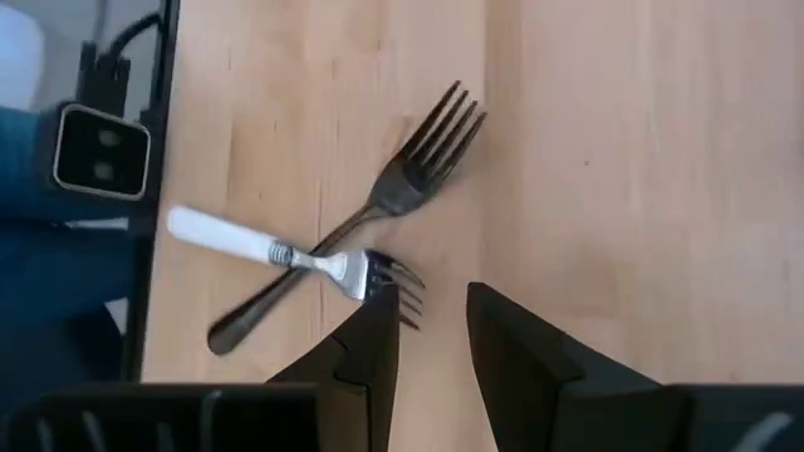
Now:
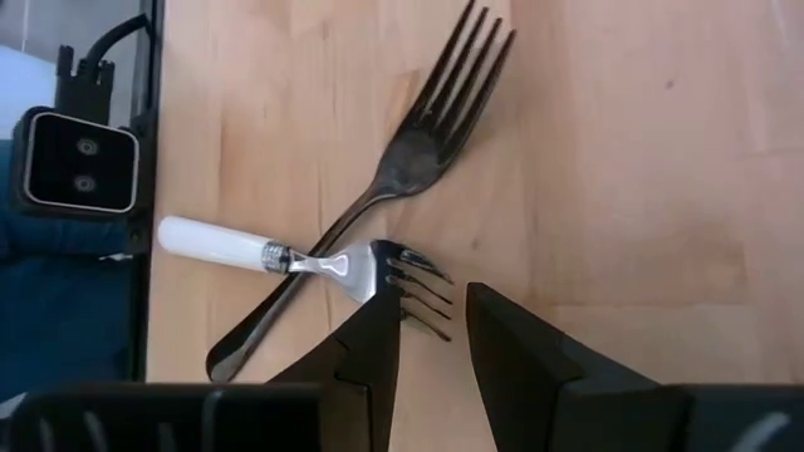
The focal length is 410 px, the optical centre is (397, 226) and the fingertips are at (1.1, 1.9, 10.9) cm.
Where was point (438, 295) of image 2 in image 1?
[412, 295]
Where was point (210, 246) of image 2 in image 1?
[217, 237]
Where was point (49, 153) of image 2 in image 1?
[74, 143]
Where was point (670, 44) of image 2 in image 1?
[589, 135]
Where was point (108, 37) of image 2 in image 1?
[126, 34]
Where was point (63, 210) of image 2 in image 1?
[83, 194]
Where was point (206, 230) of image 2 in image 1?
[215, 223]
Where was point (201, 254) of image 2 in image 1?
[208, 243]
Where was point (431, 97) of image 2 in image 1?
[419, 143]
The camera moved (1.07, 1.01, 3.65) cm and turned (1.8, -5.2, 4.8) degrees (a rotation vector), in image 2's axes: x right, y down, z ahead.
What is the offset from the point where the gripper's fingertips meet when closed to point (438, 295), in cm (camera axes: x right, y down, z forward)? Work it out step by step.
In image 1: (412, 295)
Lens distortion: small
Without the rotation = (412, 295) rotated by (-1.8, 5.2, -4.8) degrees = (456, 306)
Shift in x = 456 - 438 = 18 px
Pixels from centre = 456 - 397 = 59 px
Depth = (focal length * move right - pixels from centre * move ahead) / shift = (410 * 1.07 - 59 * 3.65) / 18 = (438.7 - 215.35) / 18 = 223.35 / 18 = 12.4 cm
Right of the camera = (x - centre x) * depth / focal length = (438 - 397) * 12.4 / 410 = 1.2 cm
Down from the camera = (y - centre y) * depth / focal length = (295 - 226) * 12.4 / 410 = 2.1 cm
From the fingertips = (right, down, depth) - fingertips = (1.2, 2.1, 12.4) - (1.1, 1.9, 10.9) = (0.1, 0.2, 1.5) cm
Between the fingers? maybe
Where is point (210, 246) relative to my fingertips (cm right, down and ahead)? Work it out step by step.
In image 1: (217, 237)
Lens distortion: small
Without the rotation = (217, 237) rotated by (-1.8, 5.2, -4.8) degrees = (261, 262)
Shift in x = 261 - 210 = 51 px
Pixels from centre = 261 - 397 = -136 px
Depth = (focal length * move right - pixels from centre * move ahead) / shift = (410 * 1.07 - (-136) * 3.65) / 51 = (438.7 - (-496.4)) / 51 = 935.1 / 51 = 18.3 cm
Right of the camera = (x - centre x) * depth / focal length = (210 - 397) * 18.3 / 410 = -8.3 cm
Down from the camera = (y - centre y) * depth / focal length = (246 - 226) * 18.3 / 410 = 0.9 cm
From the fingertips = (right, down, depth) - fingertips = (-8.3, 0.9, 18.3) - (1.1, 1.9, 10.9) = (-9.4, -1.0, 7.4) cm
Between the fingers? no
